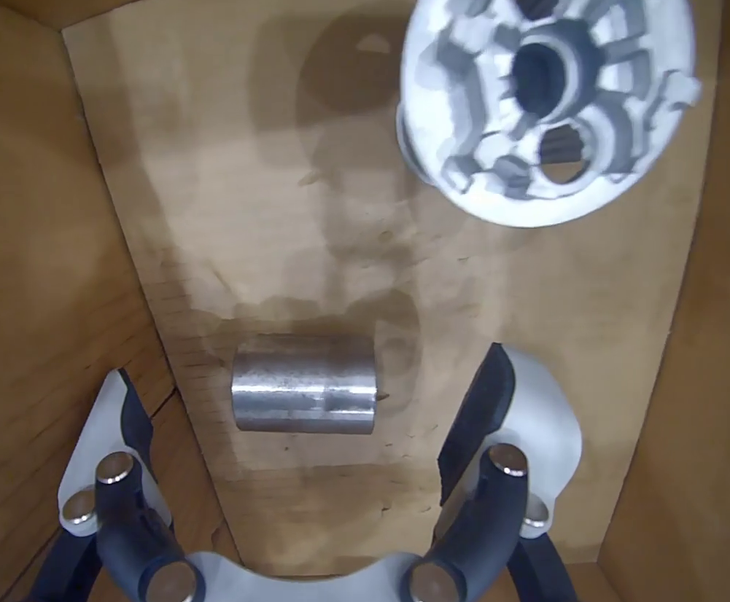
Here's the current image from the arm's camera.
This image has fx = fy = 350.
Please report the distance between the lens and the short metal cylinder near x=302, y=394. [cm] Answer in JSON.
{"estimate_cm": 11.9}

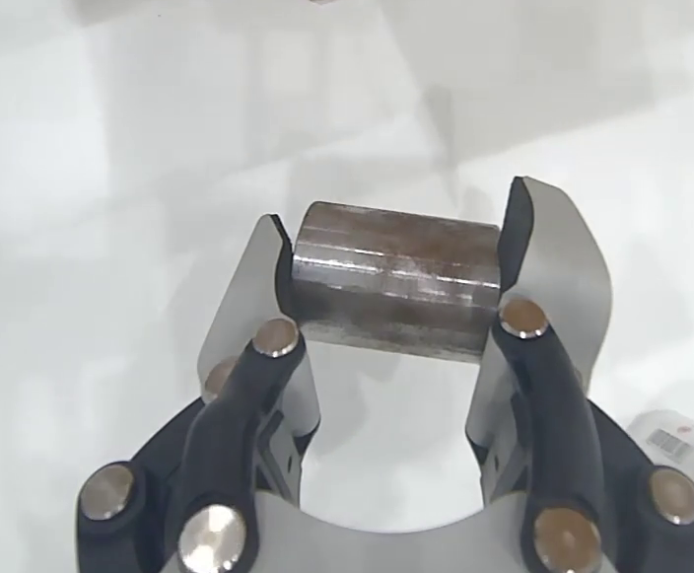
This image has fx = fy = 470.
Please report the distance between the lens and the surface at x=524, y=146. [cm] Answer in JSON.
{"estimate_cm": 18.4}

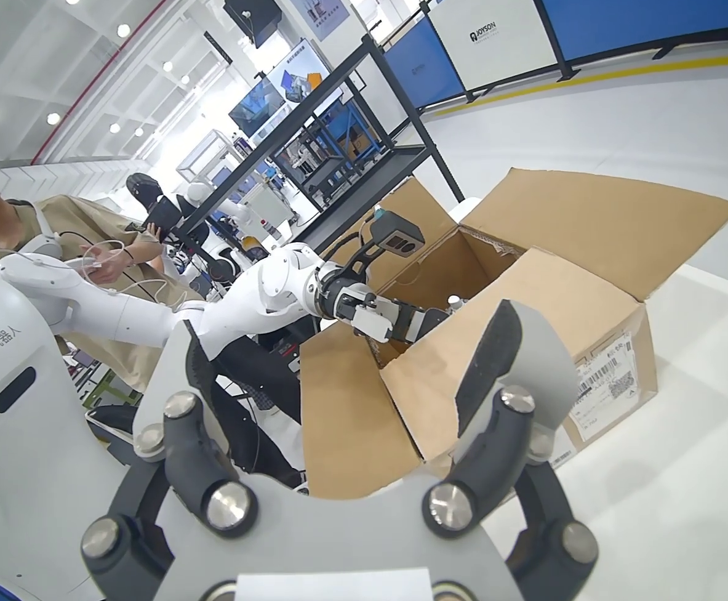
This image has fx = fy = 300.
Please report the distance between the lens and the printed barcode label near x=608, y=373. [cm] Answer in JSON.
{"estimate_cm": 27.4}

